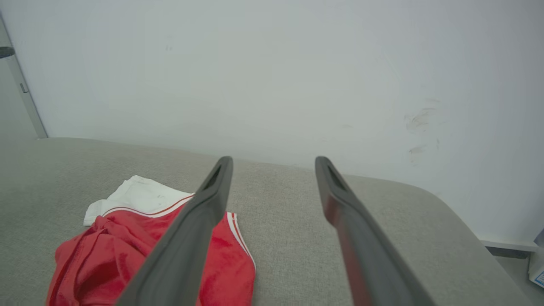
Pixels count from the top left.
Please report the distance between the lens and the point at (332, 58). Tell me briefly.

Roughly 539 mm from the viewpoint.

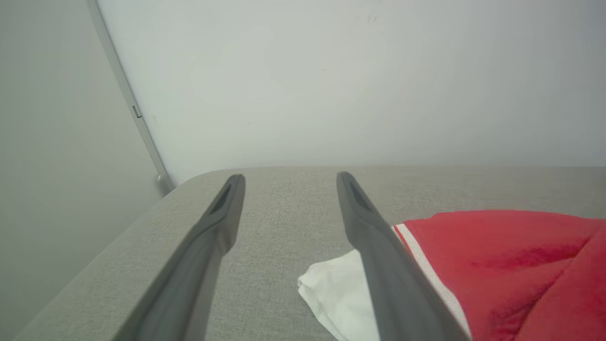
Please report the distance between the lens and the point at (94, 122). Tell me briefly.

Roughly 554 mm from the viewpoint.

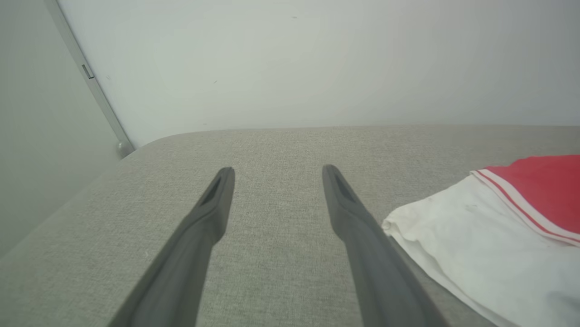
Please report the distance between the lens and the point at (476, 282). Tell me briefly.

Roughly 137 mm from the viewpoint.

